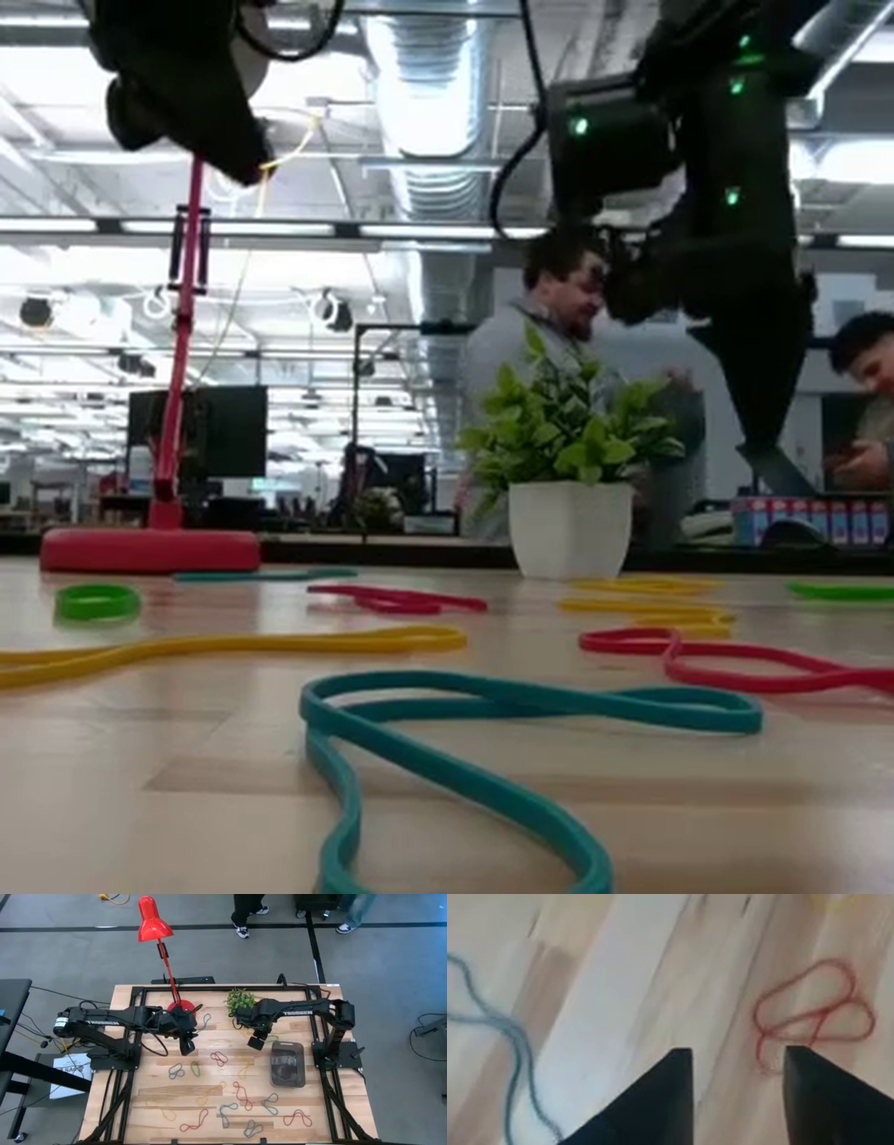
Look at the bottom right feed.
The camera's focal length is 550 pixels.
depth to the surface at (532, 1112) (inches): 12.7
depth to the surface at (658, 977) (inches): 13.3
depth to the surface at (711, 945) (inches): 13.5
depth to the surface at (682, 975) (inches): 13.3
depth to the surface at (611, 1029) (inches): 13.0
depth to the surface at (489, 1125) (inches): 12.6
